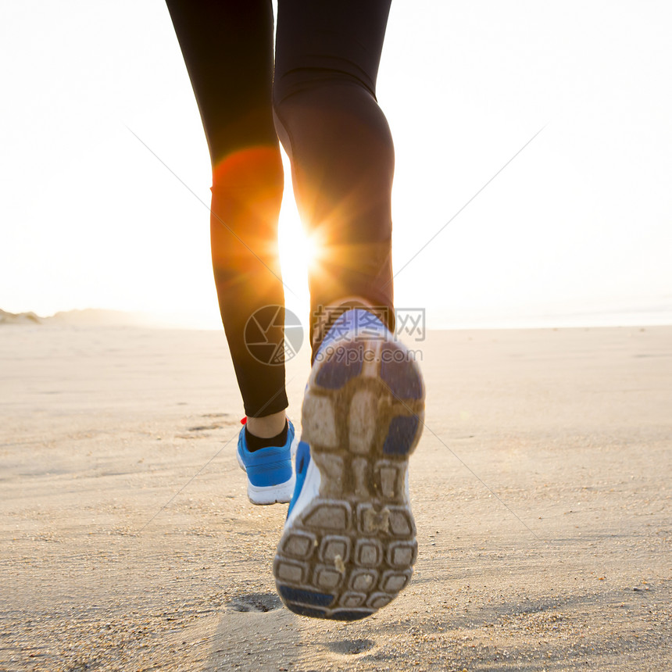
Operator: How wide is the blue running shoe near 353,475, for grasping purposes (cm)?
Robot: 8.7
